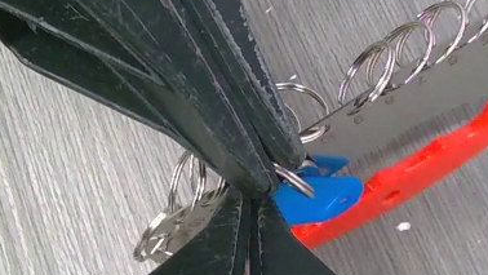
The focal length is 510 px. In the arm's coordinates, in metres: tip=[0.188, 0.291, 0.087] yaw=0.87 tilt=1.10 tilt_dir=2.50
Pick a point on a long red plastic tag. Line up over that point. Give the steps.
Long red plastic tag: pixel (430, 165)
Where the gripper would land: (248, 206)
Gap right in the image: about 0.060 m
Gap up in the image: about 0.016 m
Image right, in the arm's axes = (cos(yaw), sin(yaw)) = (cos(0.87), sin(0.87)) = (0.645, 0.764)
Image up, in the arm's axes = (-sin(yaw), cos(yaw)) = (-0.764, 0.645)
Move = gap right * image right + gap up * image up = 0.060 * (0.645, 0.764) + 0.016 * (-0.764, 0.645) = (0.026, 0.056) m
Goal = tip + move = (0.188, 0.291) + (0.026, 0.056) = (0.214, 0.347) m
Distance to move = sqrt(0.026^2 + 0.056^2) = 0.062 m
Lined up before moving (within 0.02 m)? 0.062 >= 0.02, so no
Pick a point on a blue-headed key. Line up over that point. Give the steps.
Blue-headed key: pixel (324, 200)
Where the gripper would land: (248, 206)
Gap right in the image: about 0.022 m
Gap up in the image: about 0.000 m
Image right, in the arm's axes = (cos(yaw), sin(yaw)) = (cos(0.87), sin(0.87)) = (0.645, 0.764)
Image up, in the arm's axes = (-sin(yaw), cos(yaw)) = (-0.764, 0.645)
Move = gap right * image right + gap up * image up = 0.022 * (0.645, 0.764) + 0.000 * (-0.764, 0.645) = (0.014, 0.017) m
Goal = tip + move = (0.188, 0.291) + (0.014, 0.017) = (0.202, 0.308) m
Distance to move = sqrt(0.014^2 + 0.017^2) = 0.022 m
Lined up before moving (within 0.02 m)? 0.022 >= 0.02, so no
